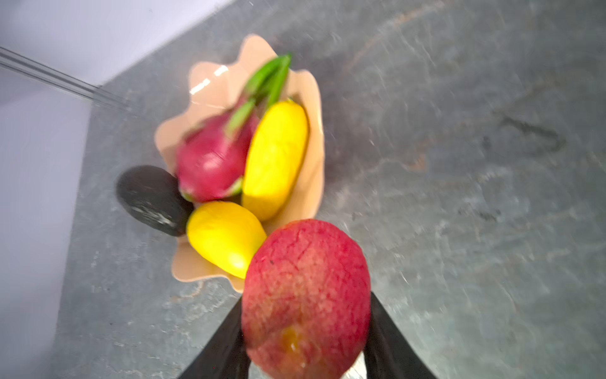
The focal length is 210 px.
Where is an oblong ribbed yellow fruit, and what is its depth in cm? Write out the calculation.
Pixel: (278, 145)
Edge pixels: (248, 151), (300, 168)
Size in pixels = sqrt((300 - 248)^2 + (168 - 151)^2) = 55 px
Actual size: about 5.1 cm
Distance from the camera = focal length * actual size / size in pixels = 210 * 5.1 / 55 = 19.5 cm
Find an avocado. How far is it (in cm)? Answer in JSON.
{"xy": [148, 195], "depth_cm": 22.5}
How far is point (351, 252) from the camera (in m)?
0.081
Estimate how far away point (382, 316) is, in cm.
7.8
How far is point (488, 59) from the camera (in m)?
0.186
